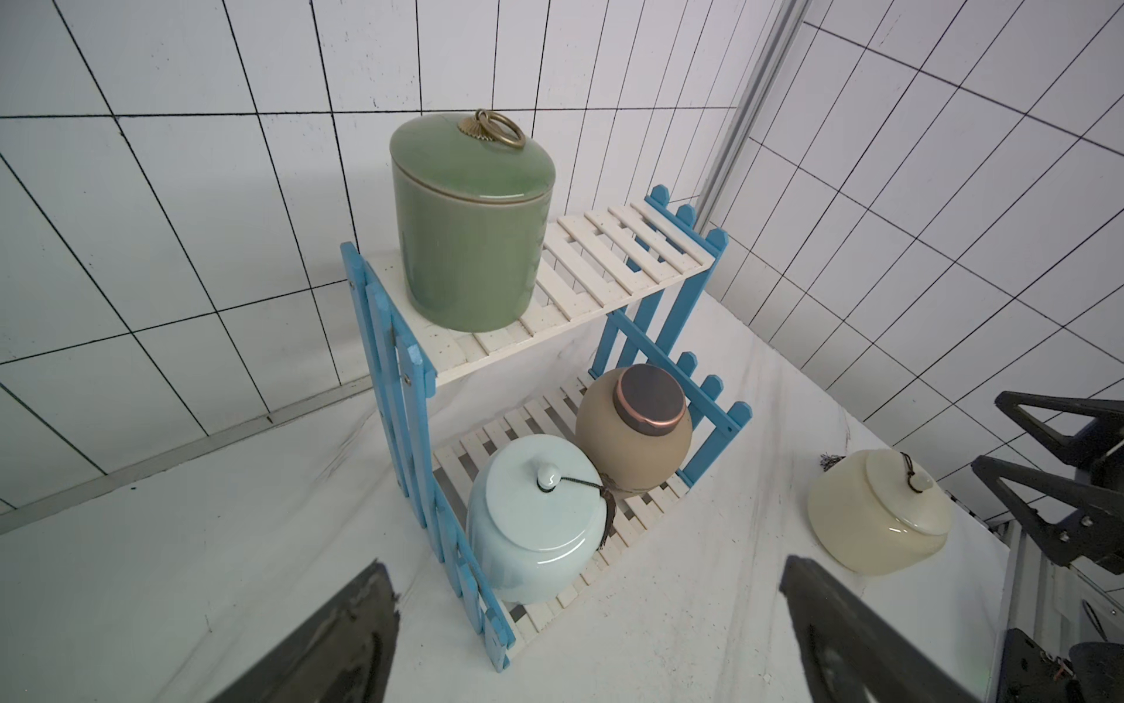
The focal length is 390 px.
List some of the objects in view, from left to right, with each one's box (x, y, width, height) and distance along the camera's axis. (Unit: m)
- blue white wooden rack: [341, 186, 411, 485], 0.325 m
- green ceramic jar: [390, 110, 165, 222], 0.175 m
- light blue ceramic jar: [467, 435, 140, 168], 0.305 m
- cream ceramic jar: [808, 449, 144, 126], 0.440 m

